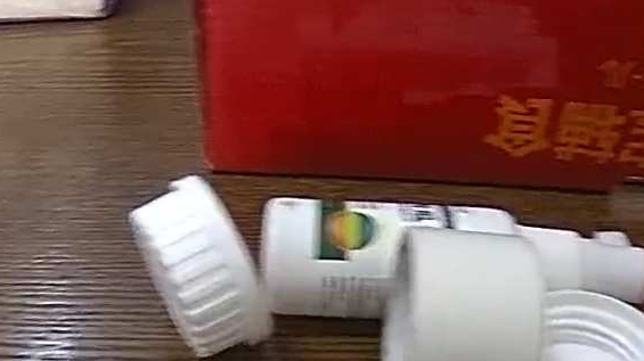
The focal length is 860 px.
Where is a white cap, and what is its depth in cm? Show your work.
Pixel: (202, 270)
Opposite edges: (168, 192), (234, 346)
Apparent size = sqrt((234 - 168)^2 + (346 - 192)^2) = 168 px
Physical size: about 3.6 cm
Distance from the camera = focal length * physical size / apparent size = 860 * 3.6 / 168 = 18.4 cm
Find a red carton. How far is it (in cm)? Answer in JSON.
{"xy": [606, 49], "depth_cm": 22.3}
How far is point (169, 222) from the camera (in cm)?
18.1
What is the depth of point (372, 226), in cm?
19.4
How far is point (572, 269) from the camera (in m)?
0.194
